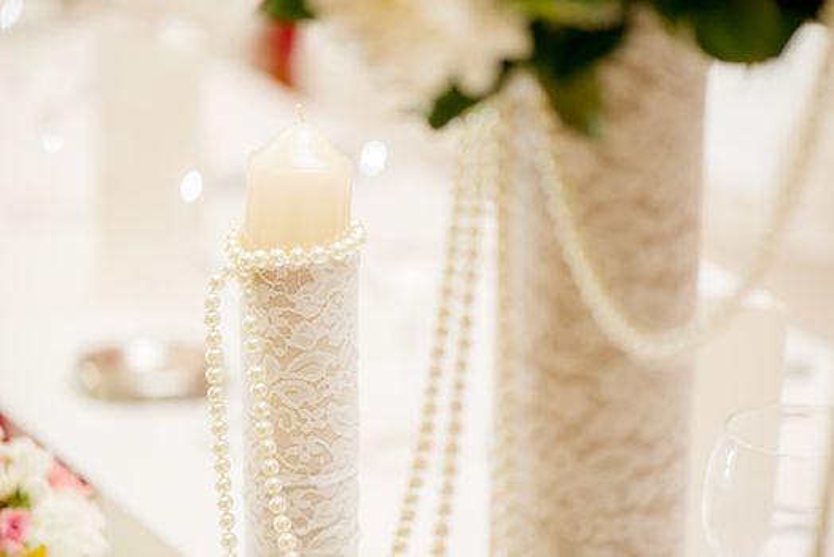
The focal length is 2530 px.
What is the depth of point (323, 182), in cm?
158.0
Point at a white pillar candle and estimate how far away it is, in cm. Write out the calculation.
Location: (296, 191)
Opposite edges: (274, 247), (317, 131)
Apparent size = sqrt((317 - 274)^2 + (247 - 131)^2) = 124 px
Physical size: about 7.8 cm
Distance from the camera = focal length * physical size / apparent size = 2530 * 7.8 / 124 = 159.1 cm
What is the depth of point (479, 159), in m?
1.516
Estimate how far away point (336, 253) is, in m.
1.572
